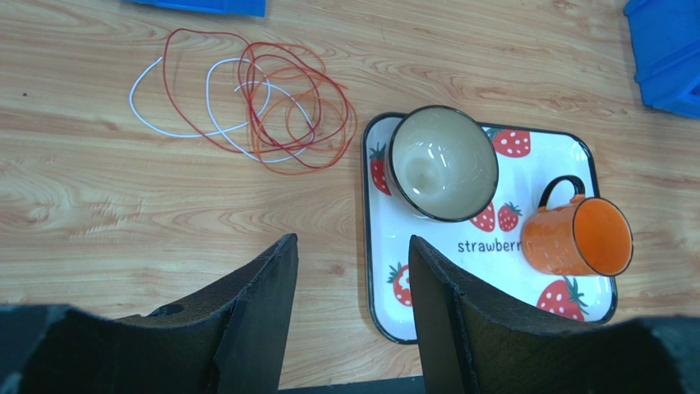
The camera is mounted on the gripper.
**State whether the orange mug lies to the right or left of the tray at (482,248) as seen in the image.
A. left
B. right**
B.

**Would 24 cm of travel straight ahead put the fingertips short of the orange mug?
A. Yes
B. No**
B.

